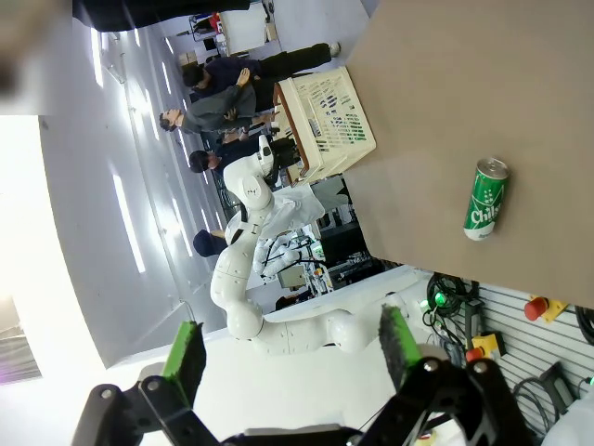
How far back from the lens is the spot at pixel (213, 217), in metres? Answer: 6.12 m
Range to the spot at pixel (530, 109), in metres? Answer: 0.34 m
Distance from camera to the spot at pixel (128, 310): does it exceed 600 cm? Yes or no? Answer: no
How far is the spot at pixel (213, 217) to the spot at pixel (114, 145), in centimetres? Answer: 302 cm
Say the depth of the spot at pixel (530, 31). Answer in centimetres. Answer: 28 cm
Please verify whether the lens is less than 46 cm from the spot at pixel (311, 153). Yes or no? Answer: no
